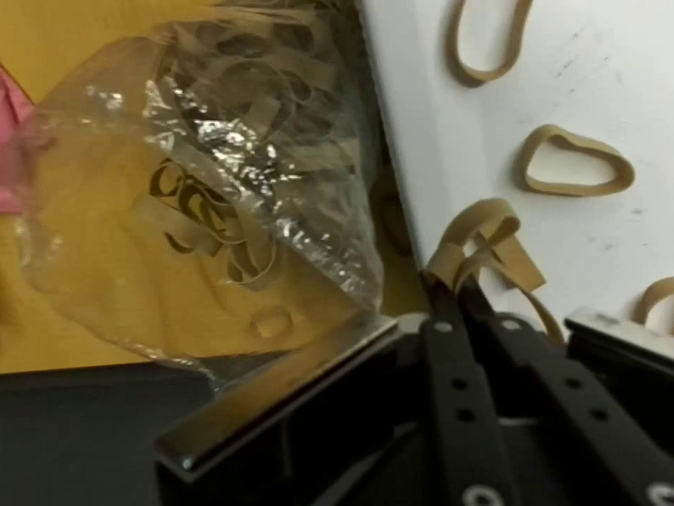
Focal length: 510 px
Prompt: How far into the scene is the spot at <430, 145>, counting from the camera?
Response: 24.3 cm

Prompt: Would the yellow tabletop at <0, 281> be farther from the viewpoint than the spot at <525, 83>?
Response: yes

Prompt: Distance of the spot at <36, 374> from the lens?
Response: 61.1 cm

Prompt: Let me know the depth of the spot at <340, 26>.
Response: 27.2 cm

